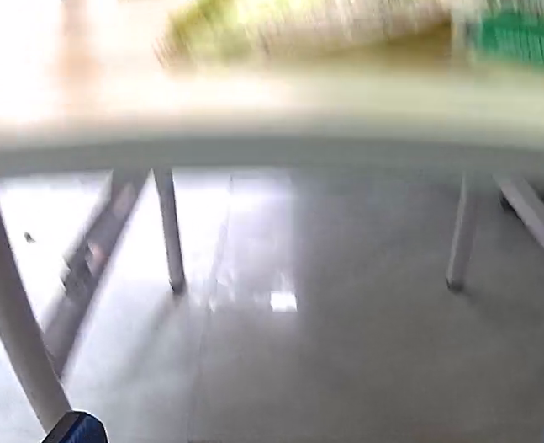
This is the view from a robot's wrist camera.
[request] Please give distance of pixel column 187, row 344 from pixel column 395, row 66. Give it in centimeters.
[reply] 67.1 cm
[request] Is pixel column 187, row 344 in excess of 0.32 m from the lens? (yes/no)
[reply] yes
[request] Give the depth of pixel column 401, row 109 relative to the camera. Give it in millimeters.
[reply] 127 mm
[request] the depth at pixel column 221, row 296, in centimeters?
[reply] 87.6 cm
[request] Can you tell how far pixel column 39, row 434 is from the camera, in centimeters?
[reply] 61.4 cm
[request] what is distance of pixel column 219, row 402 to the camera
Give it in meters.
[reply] 0.671 m
